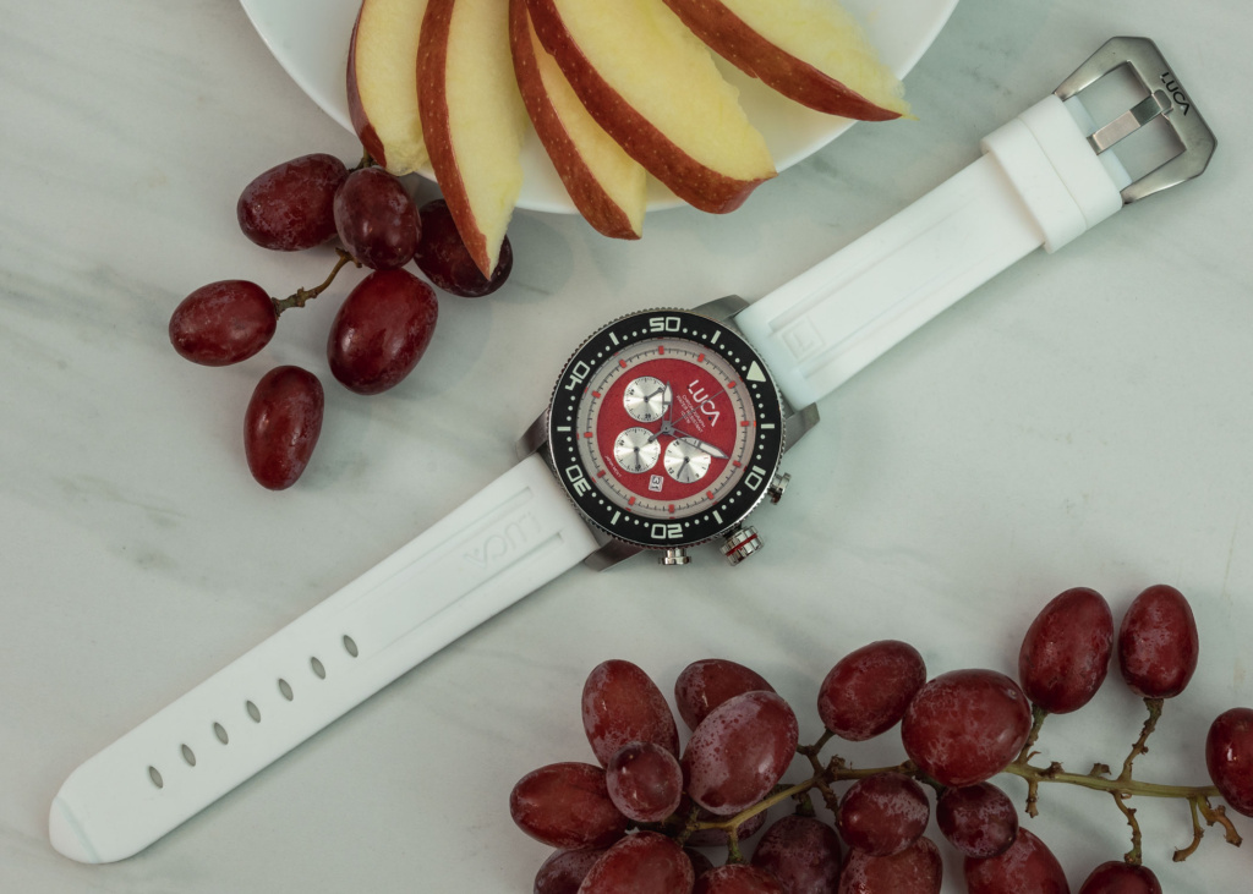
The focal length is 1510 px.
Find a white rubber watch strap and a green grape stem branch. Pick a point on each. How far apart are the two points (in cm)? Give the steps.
White rubber watch strap: at (319, 667), depth ≈ 29.1 cm
Green grape stem branch: at (1018, 769), depth ≈ 27.2 cm
Difference in the image plane ≈ 13.1 cm
Depth difference = 29.1 - 27.2 = 1.9 cm
Total distance = √(difference in the image plane² + depth difference²) = √(13.1² + 1.9²) = 13.2 cm
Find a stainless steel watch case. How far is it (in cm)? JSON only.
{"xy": [672, 557], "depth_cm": 28.3}
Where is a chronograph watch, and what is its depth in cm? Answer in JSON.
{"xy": [636, 450], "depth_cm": 28.0}
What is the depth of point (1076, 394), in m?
0.298
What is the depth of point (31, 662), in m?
0.299
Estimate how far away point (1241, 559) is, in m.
0.295
